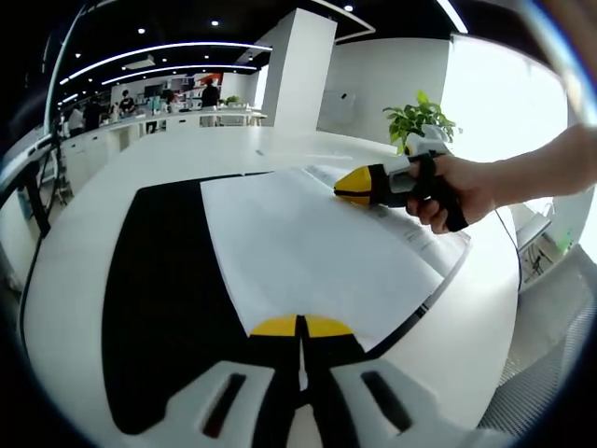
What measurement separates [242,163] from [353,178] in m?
0.24

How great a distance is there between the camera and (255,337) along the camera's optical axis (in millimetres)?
82

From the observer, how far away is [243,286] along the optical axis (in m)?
0.14

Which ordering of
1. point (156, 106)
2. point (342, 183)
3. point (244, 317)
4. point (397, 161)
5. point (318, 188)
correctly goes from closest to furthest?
point (244, 317) < point (397, 161) < point (342, 183) < point (318, 188) < point (156, 106)

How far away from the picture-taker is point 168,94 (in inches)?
116.96

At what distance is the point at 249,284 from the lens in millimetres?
139

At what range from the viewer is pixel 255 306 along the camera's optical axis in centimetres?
12.4

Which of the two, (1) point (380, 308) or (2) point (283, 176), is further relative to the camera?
(2) point (283, 176)

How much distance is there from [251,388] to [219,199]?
228 millimetres

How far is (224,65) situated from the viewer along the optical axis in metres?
4.63

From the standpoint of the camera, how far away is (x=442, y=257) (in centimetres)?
19.1

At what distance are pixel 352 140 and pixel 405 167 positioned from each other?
967 millimetres

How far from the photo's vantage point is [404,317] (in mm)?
125

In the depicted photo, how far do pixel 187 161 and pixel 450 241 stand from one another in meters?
0.50

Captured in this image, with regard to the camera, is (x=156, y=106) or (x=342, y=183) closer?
(x=342, y=183)

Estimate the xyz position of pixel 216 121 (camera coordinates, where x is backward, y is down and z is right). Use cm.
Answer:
(-352.2, -218.7, -180.7)

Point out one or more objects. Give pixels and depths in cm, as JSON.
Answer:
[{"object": "blank page", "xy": [298, 242], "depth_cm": 18.8}, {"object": "potted plant", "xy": [420, 117], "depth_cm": 66.8}]

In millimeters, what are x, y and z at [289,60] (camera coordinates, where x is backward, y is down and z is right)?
(-2016, -2265, -161)
